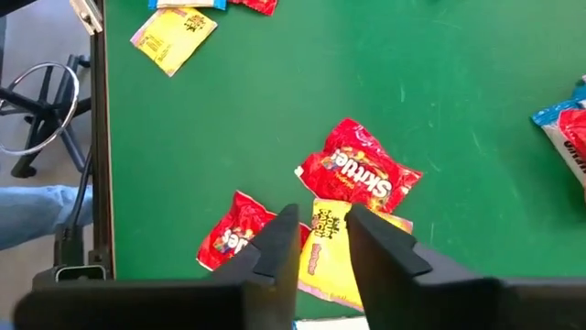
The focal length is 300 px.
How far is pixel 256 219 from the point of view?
0.253 m

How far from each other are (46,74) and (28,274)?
100.4 centimetres

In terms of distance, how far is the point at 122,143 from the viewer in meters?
0.321

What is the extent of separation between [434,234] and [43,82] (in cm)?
203.8

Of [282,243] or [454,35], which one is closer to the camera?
[282,243]

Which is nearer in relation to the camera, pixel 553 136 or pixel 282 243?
pixel 282 243

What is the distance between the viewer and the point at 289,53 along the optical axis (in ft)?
0.983

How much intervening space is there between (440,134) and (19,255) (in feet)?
6.058

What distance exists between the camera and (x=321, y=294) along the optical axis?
0.756 feet

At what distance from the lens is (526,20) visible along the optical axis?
252mm

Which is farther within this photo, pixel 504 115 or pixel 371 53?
pixel 371 53

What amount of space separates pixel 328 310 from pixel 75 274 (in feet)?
0.714

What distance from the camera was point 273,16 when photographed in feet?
1.042

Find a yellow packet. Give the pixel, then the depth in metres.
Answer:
(330,247), 0.233 metres

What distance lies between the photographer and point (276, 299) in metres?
0.059

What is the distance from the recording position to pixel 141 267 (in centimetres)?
27.7

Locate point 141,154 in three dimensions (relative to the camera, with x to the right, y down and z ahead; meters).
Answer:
(-0.165, -0.012, 0.311)

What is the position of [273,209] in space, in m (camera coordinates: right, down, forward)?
(-0.022, 0.039, 0.262)
